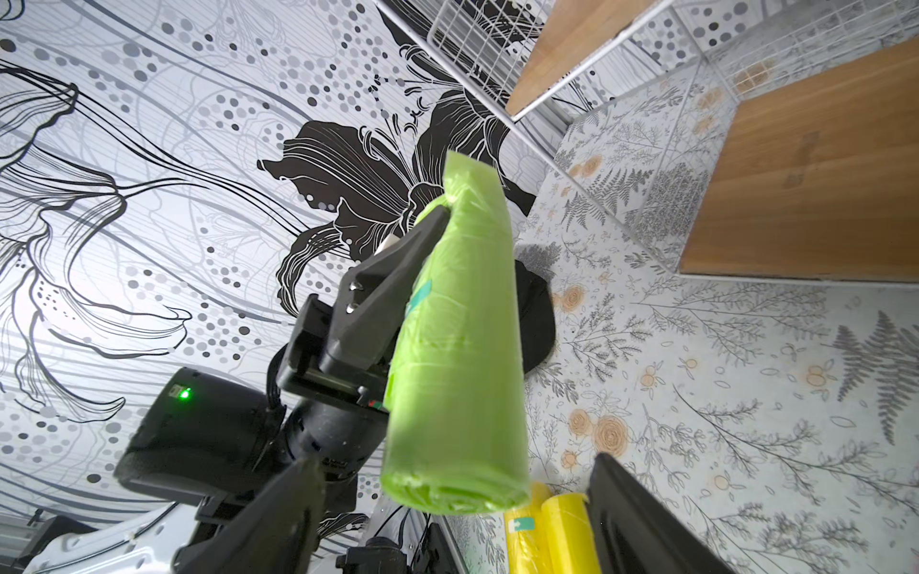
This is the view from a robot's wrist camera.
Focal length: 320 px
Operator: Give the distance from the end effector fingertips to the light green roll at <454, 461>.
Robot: ~0.3 in.
